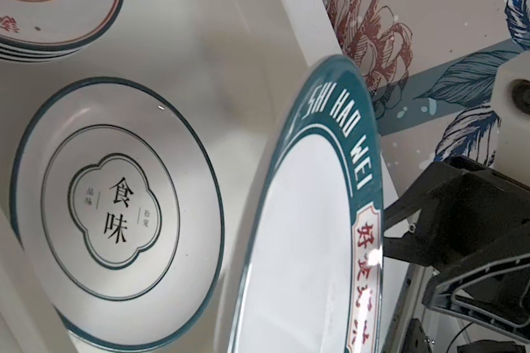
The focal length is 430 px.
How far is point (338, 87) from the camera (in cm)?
15.9
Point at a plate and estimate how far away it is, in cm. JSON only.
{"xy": [118, 226], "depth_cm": 30.7}
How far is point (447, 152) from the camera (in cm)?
77.7
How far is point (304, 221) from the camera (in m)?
0.173
